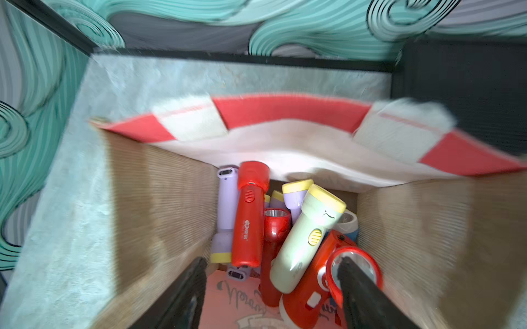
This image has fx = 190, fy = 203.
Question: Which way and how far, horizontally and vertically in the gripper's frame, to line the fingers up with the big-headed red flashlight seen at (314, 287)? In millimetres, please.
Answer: 51 mm to the right; 123 mm down

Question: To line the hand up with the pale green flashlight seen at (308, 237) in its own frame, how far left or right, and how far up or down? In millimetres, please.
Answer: 45 mm to the right; 78 mm down

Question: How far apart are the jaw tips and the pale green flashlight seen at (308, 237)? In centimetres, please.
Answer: 12.9 cm

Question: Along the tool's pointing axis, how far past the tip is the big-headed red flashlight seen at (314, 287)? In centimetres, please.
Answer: 6.6 cm

